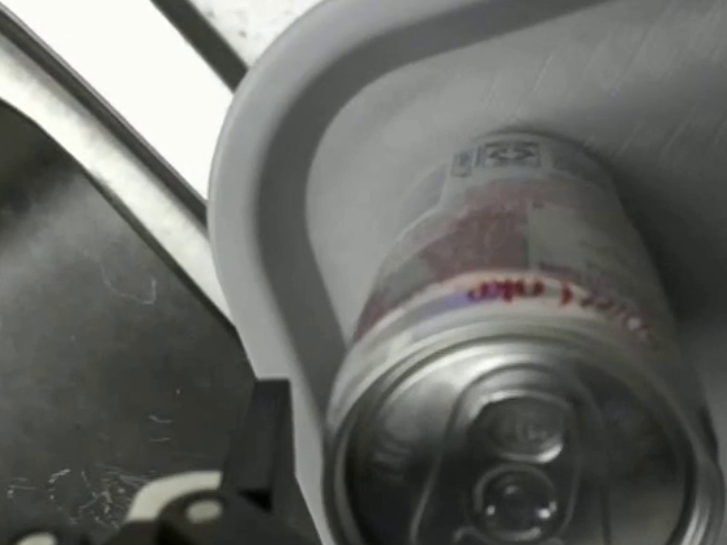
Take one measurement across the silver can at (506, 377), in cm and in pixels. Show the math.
True size ~ 4.9 cm
Edge pixels: (337, 377), (695, 377)
Apparent size = 695 - 337 = 358 px
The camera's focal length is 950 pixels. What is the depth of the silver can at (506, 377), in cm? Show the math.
Depth = focal length * true size / apparent size = 950 * 4.9 / 358 = 13.0 cm
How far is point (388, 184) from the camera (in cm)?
22.5
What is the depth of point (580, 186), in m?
0.18
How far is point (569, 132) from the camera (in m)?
0.22
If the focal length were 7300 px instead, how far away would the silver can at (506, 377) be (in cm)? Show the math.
Depth = focal length * true size / apparent size = 7300 * 4.9 / 358 = 99.9 cm
